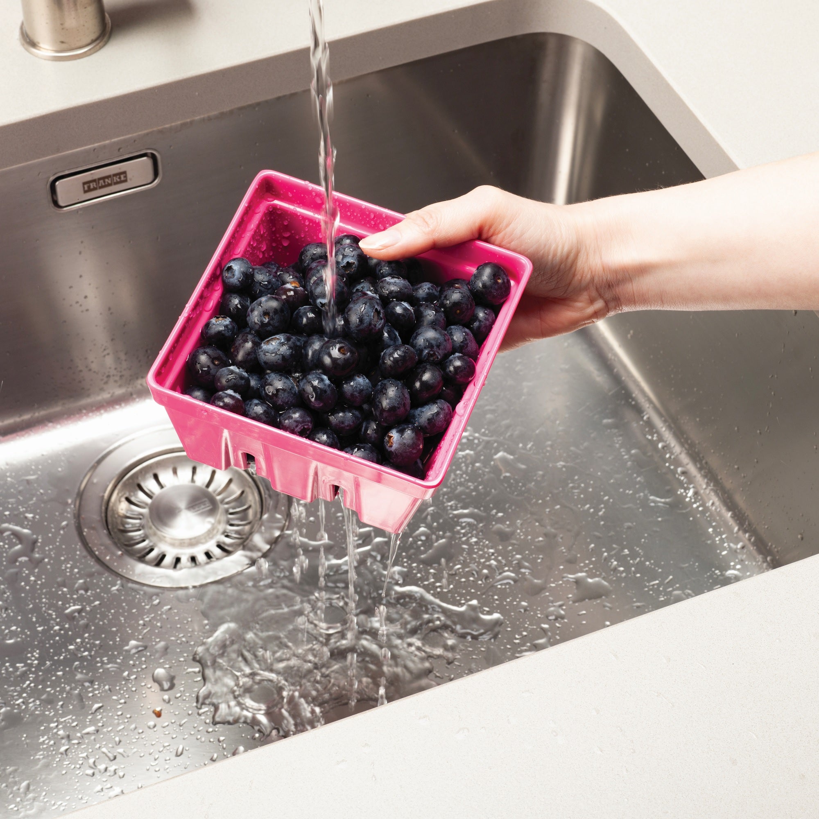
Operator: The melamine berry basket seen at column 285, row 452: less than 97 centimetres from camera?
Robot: Yep
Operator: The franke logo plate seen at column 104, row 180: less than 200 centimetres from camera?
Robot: Yep
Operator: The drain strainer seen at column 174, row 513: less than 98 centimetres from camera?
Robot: Yep
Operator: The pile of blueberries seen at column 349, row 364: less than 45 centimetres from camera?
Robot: Nope
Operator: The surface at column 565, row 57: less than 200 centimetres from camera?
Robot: Yep
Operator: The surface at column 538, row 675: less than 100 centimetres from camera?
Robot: Yep
